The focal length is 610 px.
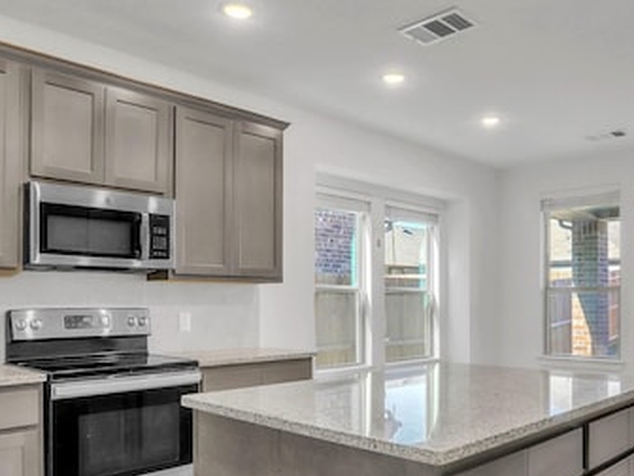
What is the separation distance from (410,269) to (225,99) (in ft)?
8.51

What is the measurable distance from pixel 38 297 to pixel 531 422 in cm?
277

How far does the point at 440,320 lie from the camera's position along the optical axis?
6.19m

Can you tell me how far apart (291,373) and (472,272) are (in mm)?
3075

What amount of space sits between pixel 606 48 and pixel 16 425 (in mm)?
3546

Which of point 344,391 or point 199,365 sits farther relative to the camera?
point 199,365

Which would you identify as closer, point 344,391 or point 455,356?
point 344,391

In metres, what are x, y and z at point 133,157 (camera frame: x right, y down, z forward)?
(-0.97, -0.42, 3.53)

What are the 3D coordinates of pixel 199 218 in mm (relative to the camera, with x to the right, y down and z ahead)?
(-679, -104, 3768)

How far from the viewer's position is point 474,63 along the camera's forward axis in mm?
3693

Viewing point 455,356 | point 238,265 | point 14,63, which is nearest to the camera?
point 14,63

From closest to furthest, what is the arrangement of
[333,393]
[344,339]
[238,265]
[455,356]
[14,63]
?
[333,393]
[14,63]
[238,265]
[344,339]
[455,356]

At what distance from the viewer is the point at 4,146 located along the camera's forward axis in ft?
10.2

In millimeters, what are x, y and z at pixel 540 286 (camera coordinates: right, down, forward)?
(2402, 513, 6209)

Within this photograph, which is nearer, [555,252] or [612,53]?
[612,53]

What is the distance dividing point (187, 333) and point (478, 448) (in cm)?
288

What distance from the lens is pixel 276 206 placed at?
4.11 meters

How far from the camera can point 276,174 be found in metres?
4.15

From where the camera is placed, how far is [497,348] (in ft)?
21.2

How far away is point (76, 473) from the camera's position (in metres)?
2.86

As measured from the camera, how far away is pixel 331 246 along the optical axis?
203 inches

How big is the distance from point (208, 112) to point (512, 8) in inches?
72.7

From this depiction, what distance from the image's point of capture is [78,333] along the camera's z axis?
3463mm
